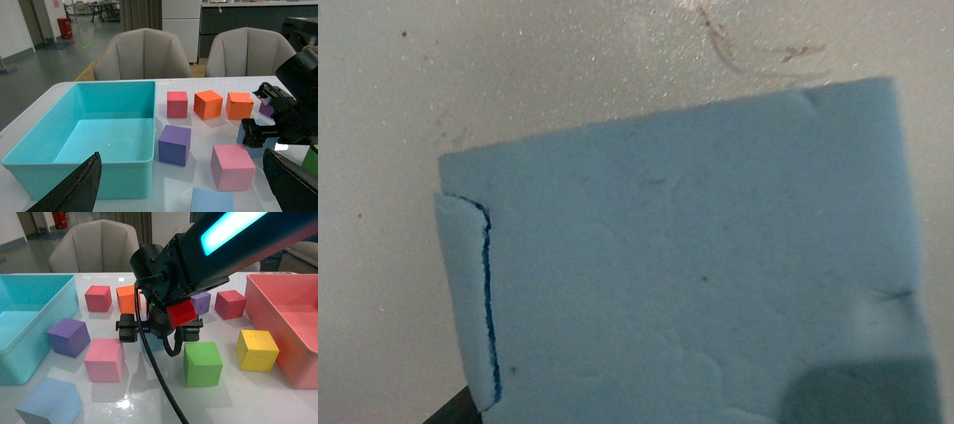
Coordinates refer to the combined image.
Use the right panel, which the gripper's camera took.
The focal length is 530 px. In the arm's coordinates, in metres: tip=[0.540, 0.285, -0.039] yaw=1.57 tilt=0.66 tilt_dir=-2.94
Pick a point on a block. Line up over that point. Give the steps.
Block: at (690, 333)
Spot straight below the gripper: (746, 337)
Offset right in the picture: about -0.004 m
Offset up in the picture: about 0.004 m
Picture right, in the arm's axes = (cos(yaw), sin(yaw)) = (cos(1.57), sin(1.57)) = (0.001, 1.000)
Picture up, in the arm's axes = (-sin(yaw), cos(yaw)) = (-1.000, 0.001)
Move = offset right * picture right + offset up * picture up = -0.004 * (0.001, 1.000) + 0.004 * (-1.000, 0.001) = (-0.004, -0.004) m
New position = tip + move = (0.540, 0.285) + (-0.004, -0.004) = (0.536, 0.281) m
Length of the move = sqrt((-0.004)^2 + (-0.004)^2) = 0.006 m
Lined up to begin with (within 0.02 m)? 0.006 < 0.02, so yes
